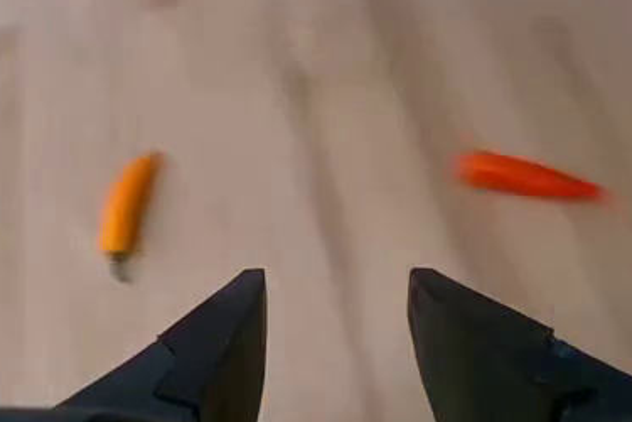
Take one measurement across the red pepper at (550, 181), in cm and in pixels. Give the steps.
True size ≈ 5.6 cm
Endpoints: (456, 165), (603, 191)
Size in pixels = sqrt((603 - 456)^2 + (191 - 165)^2) = 149 px
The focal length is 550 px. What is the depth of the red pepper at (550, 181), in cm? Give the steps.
Distance = focal length * true size / size in pixels = 550 * 5.6 / 149 = 20.7 cm
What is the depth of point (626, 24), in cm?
23.5
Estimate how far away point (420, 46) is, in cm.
25.1
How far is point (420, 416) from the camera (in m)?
0.195
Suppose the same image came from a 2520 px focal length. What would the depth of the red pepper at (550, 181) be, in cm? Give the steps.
Distance = focal length * true size / size in pixels = 2520 * 5.6 / 149 = 94.7 cm
